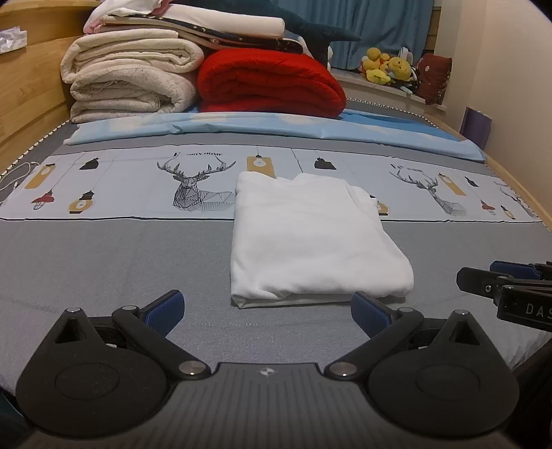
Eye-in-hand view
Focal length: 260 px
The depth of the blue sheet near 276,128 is 31.0 inches.
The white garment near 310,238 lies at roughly 14.0 inches from the camera.
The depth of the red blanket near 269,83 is 32.6 inches.
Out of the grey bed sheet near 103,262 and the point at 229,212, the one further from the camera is the point at 229,212.
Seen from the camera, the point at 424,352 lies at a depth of 2.4 inches.
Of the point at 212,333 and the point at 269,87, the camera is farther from the point at 269,87.
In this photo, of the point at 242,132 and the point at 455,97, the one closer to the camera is the point at 242,132.
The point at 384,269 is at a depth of 13.1 inches.
